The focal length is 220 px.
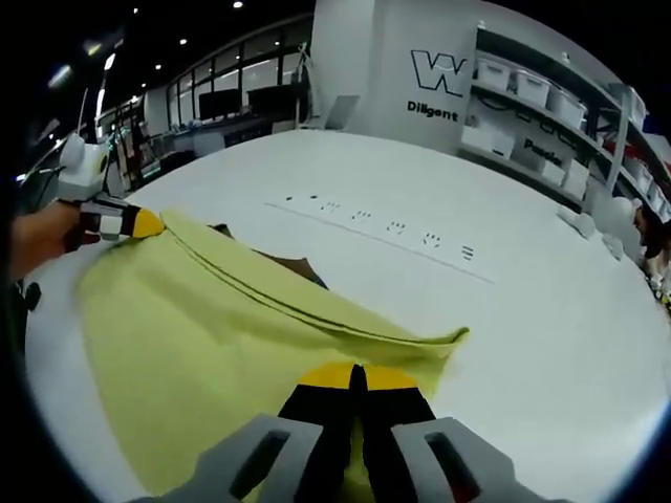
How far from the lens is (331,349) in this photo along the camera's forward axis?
0.403 feet

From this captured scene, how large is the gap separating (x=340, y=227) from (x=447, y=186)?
26.3cm

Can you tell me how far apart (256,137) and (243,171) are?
6.177ft

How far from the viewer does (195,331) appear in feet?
0.39

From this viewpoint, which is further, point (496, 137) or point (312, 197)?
point (496, 137)

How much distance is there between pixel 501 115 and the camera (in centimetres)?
141.8

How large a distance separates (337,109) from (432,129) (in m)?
0.99

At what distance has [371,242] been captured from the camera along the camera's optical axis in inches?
8.50

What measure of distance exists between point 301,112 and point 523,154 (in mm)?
2387

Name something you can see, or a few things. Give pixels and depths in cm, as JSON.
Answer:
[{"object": "brown template", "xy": [288, 262], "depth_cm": 17.7}]

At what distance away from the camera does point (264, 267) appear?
6.25 inches

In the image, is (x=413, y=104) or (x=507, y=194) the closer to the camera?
(x=507, y=194)

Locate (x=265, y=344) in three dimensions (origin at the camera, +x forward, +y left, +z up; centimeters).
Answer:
(12.2, 5.0, -5.0)

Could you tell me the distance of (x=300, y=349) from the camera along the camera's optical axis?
0.12 m

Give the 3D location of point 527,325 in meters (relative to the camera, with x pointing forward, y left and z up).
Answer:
(0.143, -0.160, -0.056)

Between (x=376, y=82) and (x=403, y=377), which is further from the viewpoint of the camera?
(x=376, y=82)

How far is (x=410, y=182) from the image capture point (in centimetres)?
35.9

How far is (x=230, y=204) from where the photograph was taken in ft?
0.88
